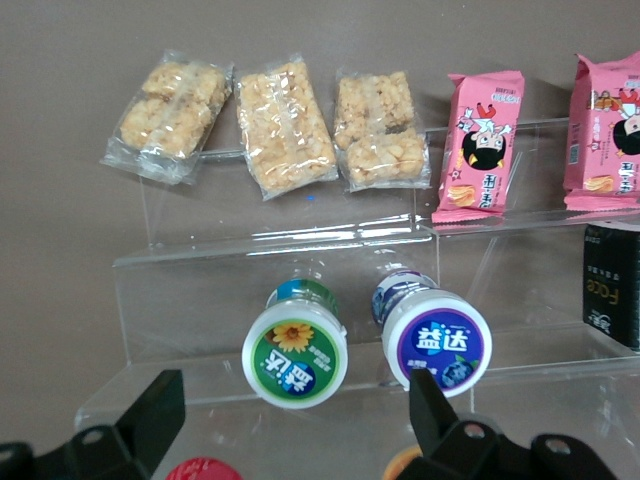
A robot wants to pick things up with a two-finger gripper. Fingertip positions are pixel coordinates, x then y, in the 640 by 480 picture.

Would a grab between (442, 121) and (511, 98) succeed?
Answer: No

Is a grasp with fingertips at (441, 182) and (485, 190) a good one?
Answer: No

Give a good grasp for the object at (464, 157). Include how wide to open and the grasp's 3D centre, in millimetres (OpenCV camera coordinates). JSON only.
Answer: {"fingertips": [[417, 161], [513, 166]], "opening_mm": 81, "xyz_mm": [118, -64, 320]}

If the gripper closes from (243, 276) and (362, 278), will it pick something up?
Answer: No

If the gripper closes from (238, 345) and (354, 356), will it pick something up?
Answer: Yes

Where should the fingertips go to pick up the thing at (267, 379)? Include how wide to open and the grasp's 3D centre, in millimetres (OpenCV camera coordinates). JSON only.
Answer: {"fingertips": [[233, 329], [362, 350]], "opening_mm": 77, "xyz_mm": [-15, 58, 226]}

